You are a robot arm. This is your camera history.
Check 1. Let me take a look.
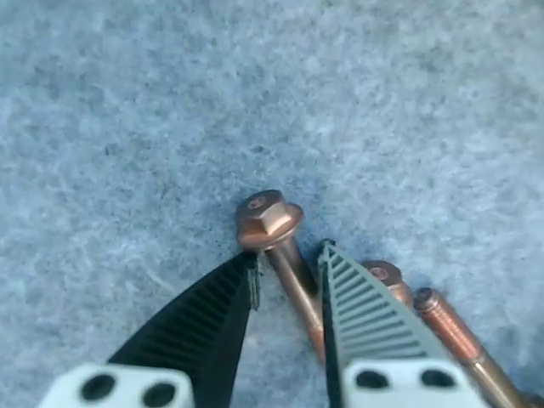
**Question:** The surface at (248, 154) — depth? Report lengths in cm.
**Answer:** Looks like 11.1 cm.

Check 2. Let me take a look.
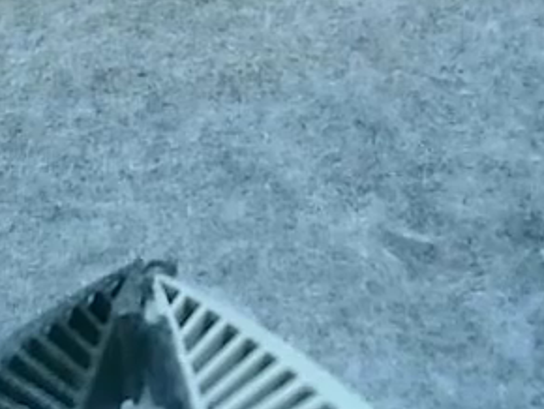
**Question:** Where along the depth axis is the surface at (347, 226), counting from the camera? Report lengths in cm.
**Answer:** The camera is 21.8 cm from the surface at (347, 226).

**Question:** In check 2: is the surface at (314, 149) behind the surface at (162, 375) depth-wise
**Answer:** yes

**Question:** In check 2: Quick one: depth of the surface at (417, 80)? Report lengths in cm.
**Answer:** Somewhere near 23.6 cm.

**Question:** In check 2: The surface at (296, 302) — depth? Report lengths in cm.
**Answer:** Looks like 21.0 cm.

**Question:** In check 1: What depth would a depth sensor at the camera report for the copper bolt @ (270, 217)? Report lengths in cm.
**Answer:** It's roughly 10.6 cm from the lens.

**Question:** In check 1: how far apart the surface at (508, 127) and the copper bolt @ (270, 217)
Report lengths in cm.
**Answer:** Best guess: 7.3 cm.

